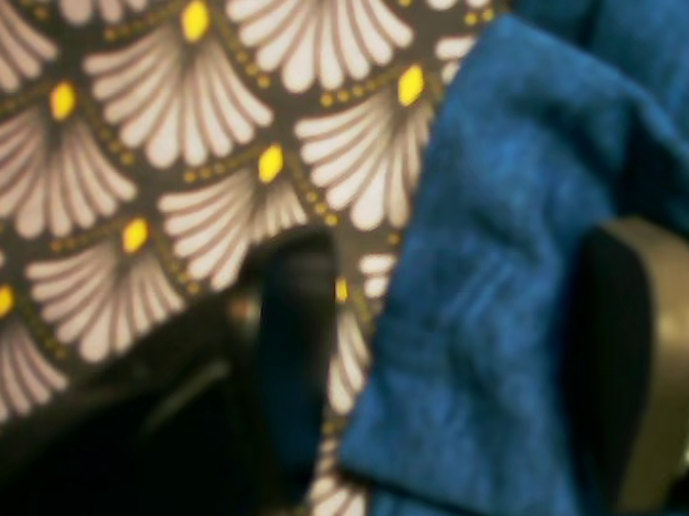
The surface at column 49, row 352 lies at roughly 14 centimeters from the camera.
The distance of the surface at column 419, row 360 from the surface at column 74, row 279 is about 7 centimeters.
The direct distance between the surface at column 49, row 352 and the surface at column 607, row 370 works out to 10 centimeters.
